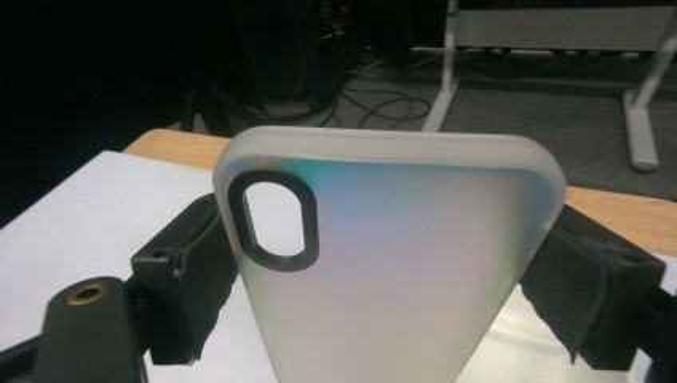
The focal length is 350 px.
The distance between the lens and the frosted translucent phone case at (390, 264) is 8 centimetres.
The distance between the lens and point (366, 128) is 162 centimetres.
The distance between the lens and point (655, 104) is 144 centimetres.
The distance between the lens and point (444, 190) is 7 centimetres.
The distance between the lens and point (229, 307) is 34 centimetres.
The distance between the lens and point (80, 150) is 113 centimetres.
